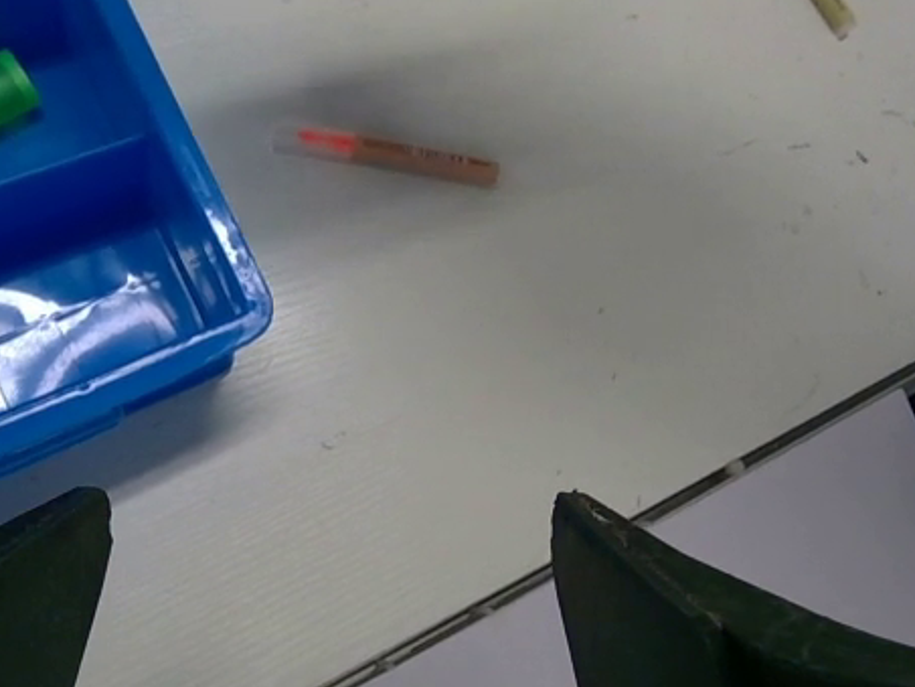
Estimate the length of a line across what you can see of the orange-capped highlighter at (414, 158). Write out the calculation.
Actual size ≈ 11.6 cm
Edge pixels: (274, 135), (499, 173)
Size in the image = sqrt((499 - 274)^2 + (173 - 135)^2) = 228 px
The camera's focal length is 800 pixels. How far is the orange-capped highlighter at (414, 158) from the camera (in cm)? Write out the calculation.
Distance = focal length * actual size / size in the image = 800 * 11.6 / 228 = 40.7 cm
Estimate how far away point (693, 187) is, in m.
0.44
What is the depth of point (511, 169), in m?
0.41
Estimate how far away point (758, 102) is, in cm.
46.2
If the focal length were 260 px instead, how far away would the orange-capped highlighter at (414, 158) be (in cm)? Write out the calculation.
Distance = focal length * actual size / size in the image = 260 * 11.6 / 228 = 13.2 cm
